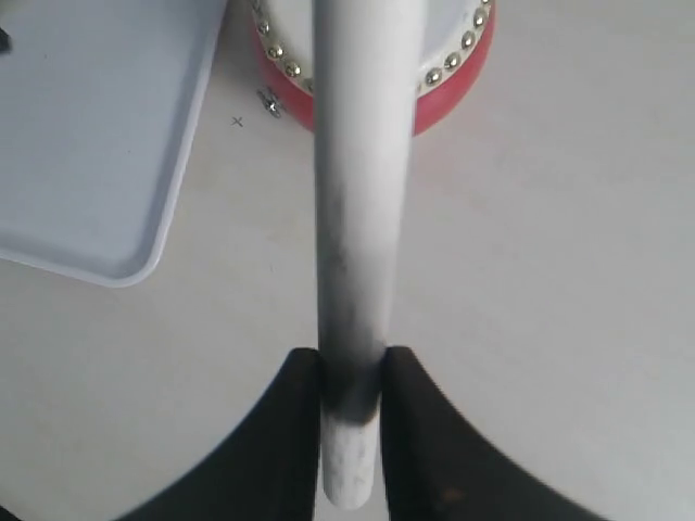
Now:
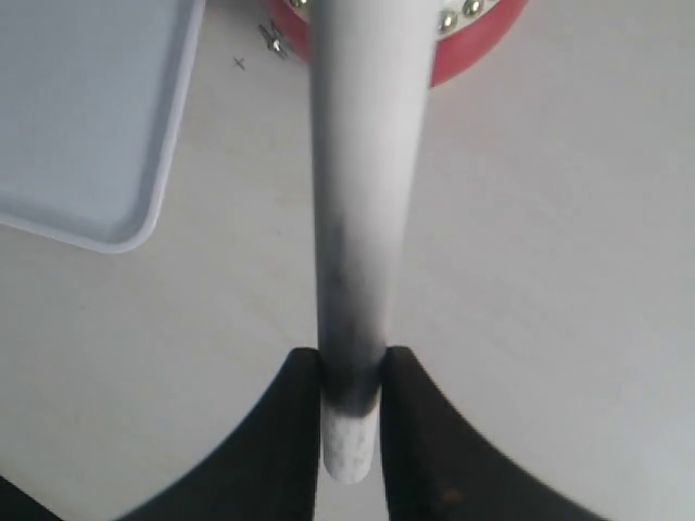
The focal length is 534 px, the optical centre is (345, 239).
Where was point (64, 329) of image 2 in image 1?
[67, 359]
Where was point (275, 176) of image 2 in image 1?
[267, 218]
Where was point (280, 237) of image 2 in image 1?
[271, 272]
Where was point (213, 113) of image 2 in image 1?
[214, 163]
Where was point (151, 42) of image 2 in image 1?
[162, 103]
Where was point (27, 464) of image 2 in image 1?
[24, 490]
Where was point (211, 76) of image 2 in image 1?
[213, 132]
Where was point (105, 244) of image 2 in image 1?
[112, 279]
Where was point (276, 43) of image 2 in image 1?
[272, 106]
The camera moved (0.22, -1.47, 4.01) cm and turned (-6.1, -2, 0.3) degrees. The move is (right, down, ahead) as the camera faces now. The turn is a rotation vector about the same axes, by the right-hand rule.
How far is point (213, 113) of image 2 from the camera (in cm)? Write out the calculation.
Same point in image 1: (214, 163)
Lens distortion: small
Without the rotation = (214, 163) rotated by (6.1, 2, -0.3) degrees = (231, 105)
Shift in x = 231 - 213 = 18 px
Pixels from centre = 231 - 345 = -114 px
Depth = (focal length · move right - pixels from centre · move ahead) / shift = (534 · 0.22 - (-114) · 4.01) / 18 = (117.48 - (-457.14)) / 18 = 574.62 / 18 = 31.9 cm
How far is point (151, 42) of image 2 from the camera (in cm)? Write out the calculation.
Same point in image 1: (162, 103)
Lens distortion: small
Without the rotation = (162, 103) rotated by (6.1, 2, -0.3) degrees = (176, 43)
Shift in x = 176 - 151 = 25 px
Pixels from centre = 176 - 345 = -169 px
Depth = (focal length · move right - pixels from centre · move ahead) / shift = (534 · 0.22 - (-169) · 4.01) / 25 = (117.48 - (-677.69)) / 25 = 795.17 / 25 = 31.8 cm
